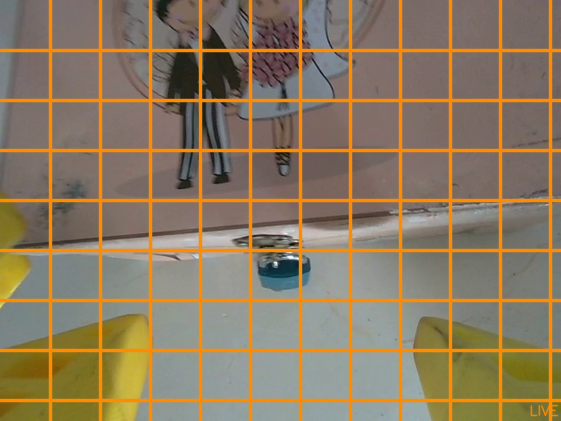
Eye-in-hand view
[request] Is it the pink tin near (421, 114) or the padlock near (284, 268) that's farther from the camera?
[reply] The padlock.
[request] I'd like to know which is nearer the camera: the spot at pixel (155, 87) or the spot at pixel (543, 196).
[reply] The spot at pixel (543, 196).
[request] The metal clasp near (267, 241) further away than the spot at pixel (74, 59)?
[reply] No.
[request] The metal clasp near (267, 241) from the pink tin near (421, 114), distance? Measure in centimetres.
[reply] 7.0 cm.
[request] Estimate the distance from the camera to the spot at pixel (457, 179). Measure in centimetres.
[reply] 10.5 cm.
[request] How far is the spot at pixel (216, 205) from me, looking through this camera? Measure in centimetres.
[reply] 12.5 cm.
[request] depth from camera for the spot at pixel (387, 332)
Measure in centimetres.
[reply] 17.9 cm.
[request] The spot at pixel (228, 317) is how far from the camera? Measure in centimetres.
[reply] 20.3 cm.
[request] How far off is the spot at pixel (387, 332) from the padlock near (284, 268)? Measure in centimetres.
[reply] 7.0 cm.
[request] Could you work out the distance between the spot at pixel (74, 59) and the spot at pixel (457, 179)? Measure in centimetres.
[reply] 17.1 cm.
